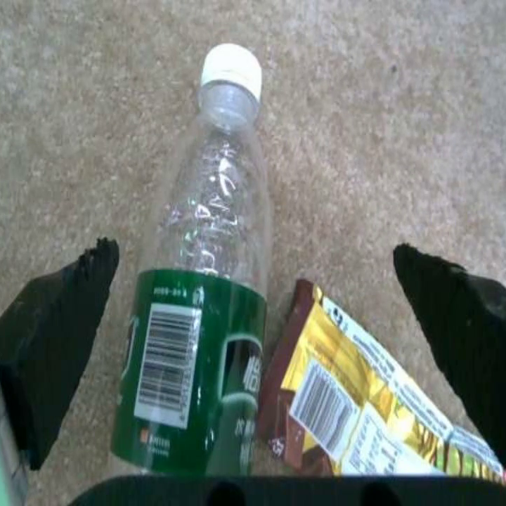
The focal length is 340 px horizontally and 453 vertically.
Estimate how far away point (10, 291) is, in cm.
16.9
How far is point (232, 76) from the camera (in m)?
0.17
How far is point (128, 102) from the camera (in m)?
0.20
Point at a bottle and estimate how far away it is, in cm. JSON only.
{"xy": [191, 373], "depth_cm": 12.2}
